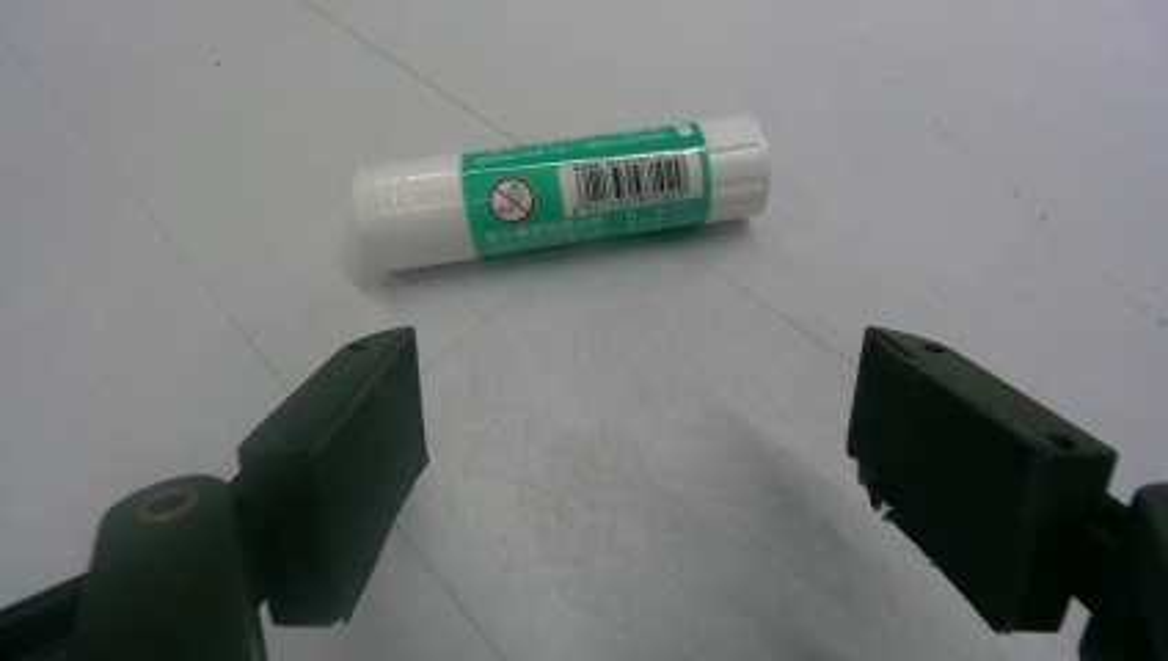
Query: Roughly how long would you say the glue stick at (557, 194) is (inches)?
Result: 3.8in
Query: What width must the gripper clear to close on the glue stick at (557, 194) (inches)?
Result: 0.9in
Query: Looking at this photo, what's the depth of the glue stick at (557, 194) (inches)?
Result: 5.4in
